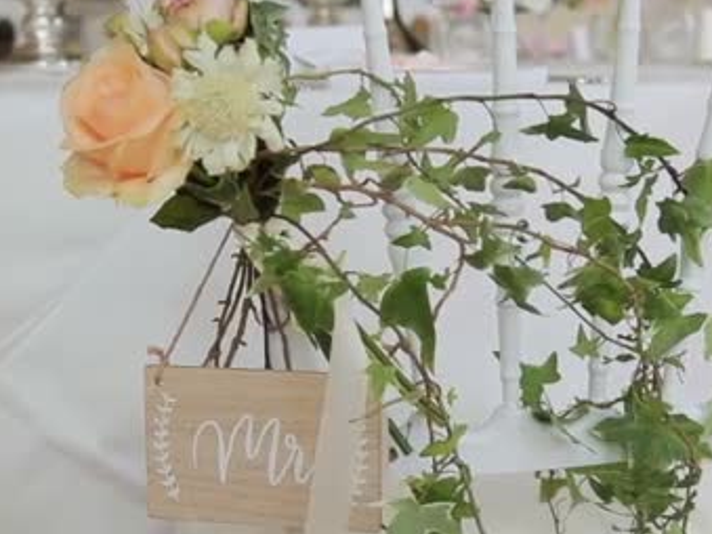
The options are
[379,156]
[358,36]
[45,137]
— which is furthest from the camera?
[358,36]

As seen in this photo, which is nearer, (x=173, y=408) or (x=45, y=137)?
(x=173, y=408)

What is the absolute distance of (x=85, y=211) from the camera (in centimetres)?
95

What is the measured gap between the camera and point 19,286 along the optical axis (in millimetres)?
949

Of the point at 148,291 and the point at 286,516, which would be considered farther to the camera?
the point at 148,291

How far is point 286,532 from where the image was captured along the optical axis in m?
0.78

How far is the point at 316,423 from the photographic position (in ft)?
2.04

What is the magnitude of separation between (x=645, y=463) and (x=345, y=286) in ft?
0.62

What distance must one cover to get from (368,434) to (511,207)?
0.60 feet

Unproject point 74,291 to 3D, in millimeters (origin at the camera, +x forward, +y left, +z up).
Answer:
(958, 207, -18)

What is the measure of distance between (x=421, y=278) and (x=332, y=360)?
0.06 meters

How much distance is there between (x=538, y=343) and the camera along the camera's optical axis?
1.02m

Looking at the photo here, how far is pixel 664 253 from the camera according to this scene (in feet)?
3.28

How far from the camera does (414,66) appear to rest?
128 centimetres

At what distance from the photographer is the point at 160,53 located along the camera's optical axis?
575 mm

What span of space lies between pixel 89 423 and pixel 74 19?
2.73 feet

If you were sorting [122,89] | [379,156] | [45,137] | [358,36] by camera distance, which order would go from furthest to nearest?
[358,36] > [45,137] > [379,156] > [122,89]

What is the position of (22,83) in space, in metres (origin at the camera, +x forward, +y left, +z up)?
(1.14, 0.29, 0.16)

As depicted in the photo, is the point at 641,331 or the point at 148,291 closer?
the point at 641,331

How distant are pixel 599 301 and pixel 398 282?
0.38 feet

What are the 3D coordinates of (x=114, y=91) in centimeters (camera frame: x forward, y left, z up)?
(57, 11, 8)

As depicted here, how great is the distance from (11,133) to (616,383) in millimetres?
497

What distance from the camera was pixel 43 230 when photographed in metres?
0.94
